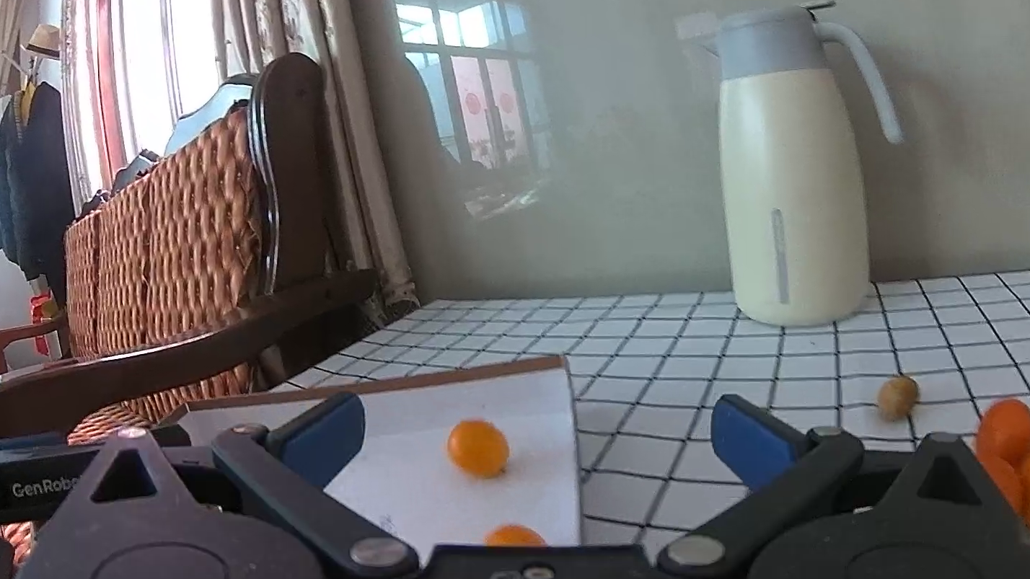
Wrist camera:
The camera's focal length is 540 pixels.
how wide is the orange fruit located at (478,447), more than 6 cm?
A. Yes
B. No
B.
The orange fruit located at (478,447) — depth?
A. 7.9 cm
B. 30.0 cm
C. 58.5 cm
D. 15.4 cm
B.
